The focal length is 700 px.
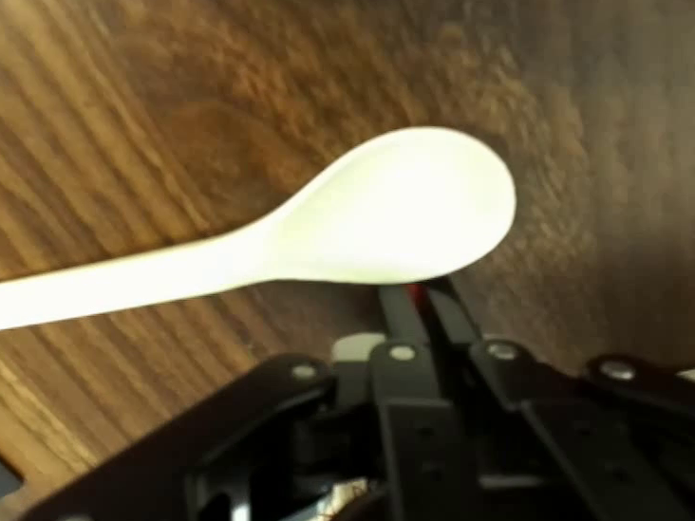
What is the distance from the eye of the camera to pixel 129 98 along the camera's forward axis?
136 millimetres

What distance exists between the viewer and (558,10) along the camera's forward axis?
0.473ft

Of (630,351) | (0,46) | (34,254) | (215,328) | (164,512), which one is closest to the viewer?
(164,512)

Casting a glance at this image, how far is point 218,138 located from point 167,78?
1.6cm

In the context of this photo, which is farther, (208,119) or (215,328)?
(215,328)

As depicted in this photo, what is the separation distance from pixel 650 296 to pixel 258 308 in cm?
10.3

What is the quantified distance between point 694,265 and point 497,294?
2.04 inches

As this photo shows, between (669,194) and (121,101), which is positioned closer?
(121,101)

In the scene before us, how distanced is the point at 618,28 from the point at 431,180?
49 millimetres

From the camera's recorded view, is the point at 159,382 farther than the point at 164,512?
Yes

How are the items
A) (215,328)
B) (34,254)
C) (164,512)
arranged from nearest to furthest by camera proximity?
(164,512) → (34,254) → (215,328)

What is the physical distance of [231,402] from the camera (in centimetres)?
10.9

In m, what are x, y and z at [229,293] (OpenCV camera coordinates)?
(-0.028, 0.008, 0.165)

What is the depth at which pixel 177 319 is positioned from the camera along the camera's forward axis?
16.6 cm

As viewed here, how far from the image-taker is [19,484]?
0.602 ft

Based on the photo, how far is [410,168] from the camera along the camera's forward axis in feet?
0.490

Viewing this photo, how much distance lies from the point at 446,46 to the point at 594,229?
0.205ft

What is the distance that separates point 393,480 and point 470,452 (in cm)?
1.3

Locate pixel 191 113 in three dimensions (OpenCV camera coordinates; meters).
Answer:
(-0.032, -0.030, 0.139)

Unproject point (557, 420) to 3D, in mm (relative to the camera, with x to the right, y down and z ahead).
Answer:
(30, 23, 103)

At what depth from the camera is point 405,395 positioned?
0.364 feet

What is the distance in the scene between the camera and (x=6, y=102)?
0.131 m

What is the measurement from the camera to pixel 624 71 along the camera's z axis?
15.4 cm
